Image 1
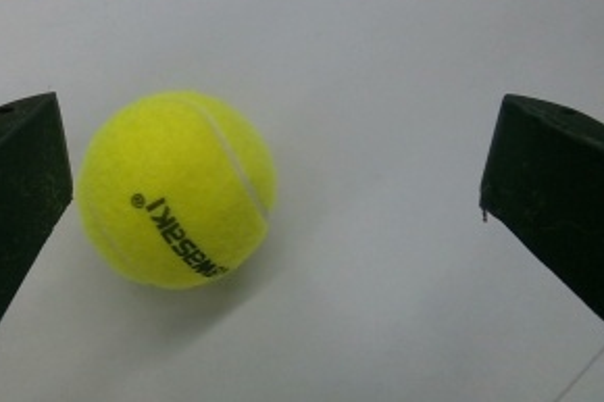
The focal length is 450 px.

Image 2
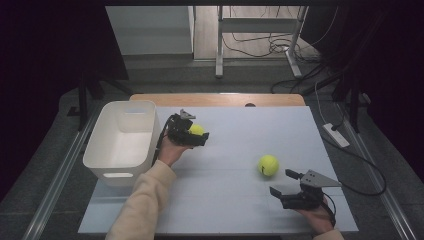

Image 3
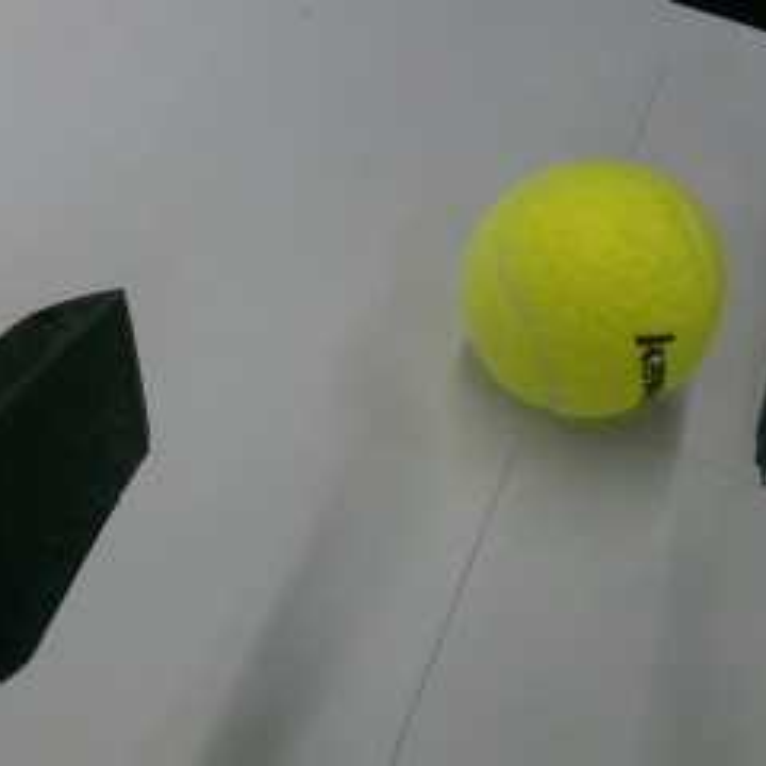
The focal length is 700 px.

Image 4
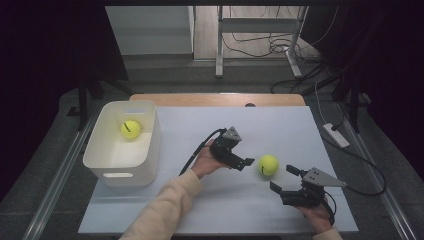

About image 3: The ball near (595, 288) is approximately 6.4 cm in width.
